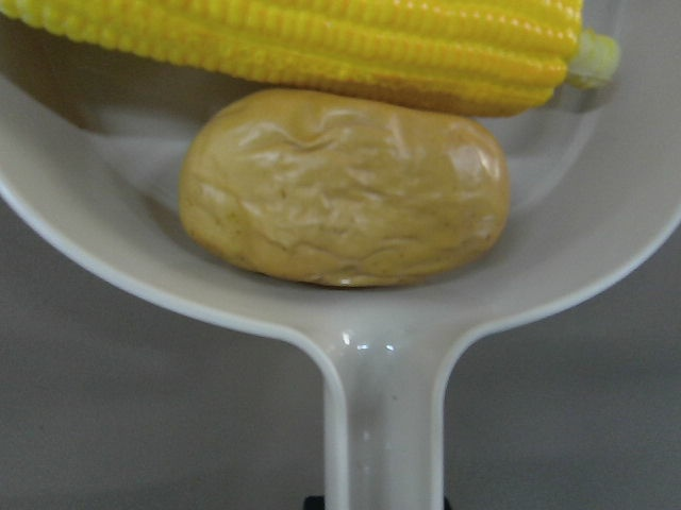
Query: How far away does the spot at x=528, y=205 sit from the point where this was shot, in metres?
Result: Somewhere near 0.187 metres.
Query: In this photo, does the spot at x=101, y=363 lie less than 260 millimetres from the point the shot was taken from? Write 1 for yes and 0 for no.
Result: 1
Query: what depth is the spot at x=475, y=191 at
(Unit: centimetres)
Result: It's about 14.0 centimetres away.
